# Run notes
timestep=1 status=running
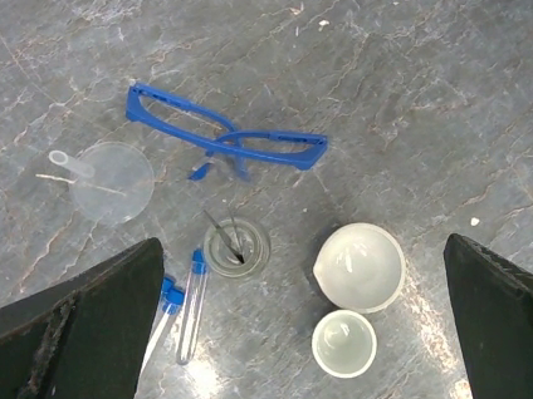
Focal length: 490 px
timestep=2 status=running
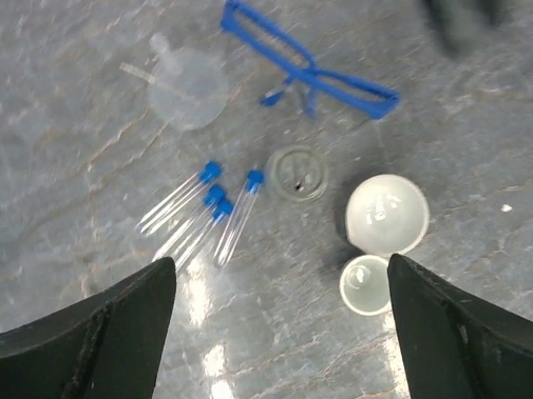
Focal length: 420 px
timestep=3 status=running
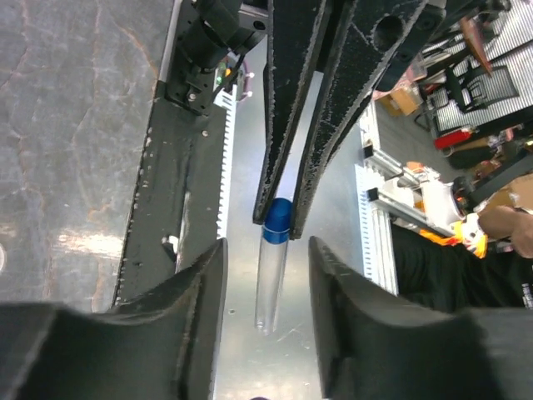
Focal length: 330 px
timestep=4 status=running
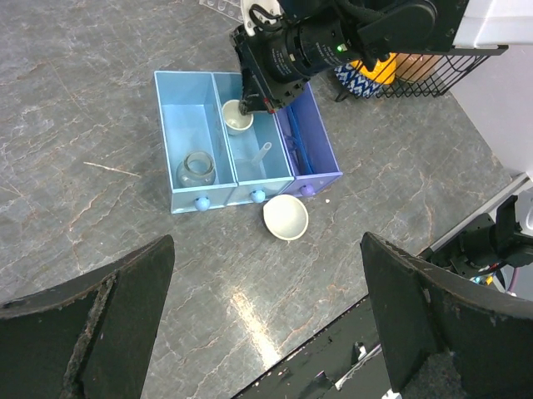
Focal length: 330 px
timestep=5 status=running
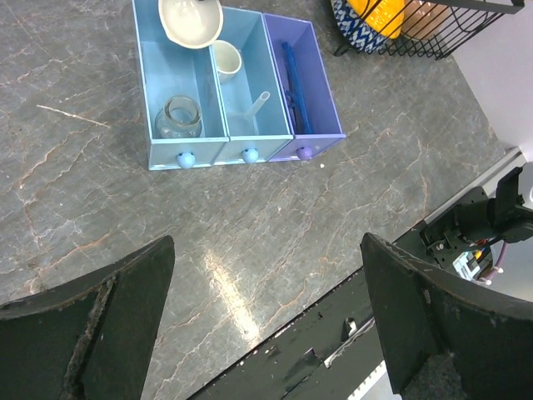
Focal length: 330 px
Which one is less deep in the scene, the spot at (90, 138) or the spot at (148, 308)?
The spot at (148, 308)
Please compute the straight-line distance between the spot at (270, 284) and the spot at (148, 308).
Around 0.282 metres
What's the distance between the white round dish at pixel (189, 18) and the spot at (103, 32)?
Around 0.121 metres
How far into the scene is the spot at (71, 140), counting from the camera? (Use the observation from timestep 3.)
Around 0.345 metres
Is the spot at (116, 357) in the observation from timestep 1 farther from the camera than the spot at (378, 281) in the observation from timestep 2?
No
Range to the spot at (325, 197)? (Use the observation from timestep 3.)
Around 0.638 metres
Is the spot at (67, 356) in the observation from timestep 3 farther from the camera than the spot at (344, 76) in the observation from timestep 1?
No
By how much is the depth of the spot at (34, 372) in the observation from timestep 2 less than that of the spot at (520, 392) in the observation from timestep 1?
0.026 metres
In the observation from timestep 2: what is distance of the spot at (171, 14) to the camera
Around 0.343 metres
